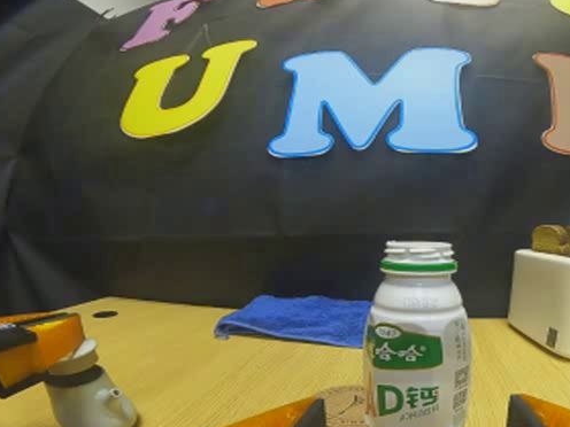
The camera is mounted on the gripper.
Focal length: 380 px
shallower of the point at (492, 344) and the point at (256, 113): The point at (492, 344).
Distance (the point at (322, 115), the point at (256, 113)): 14.2 centimeters.
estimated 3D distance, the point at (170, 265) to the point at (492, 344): 67.9 centimeters.
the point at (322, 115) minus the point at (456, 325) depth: 53.1 centimeters.
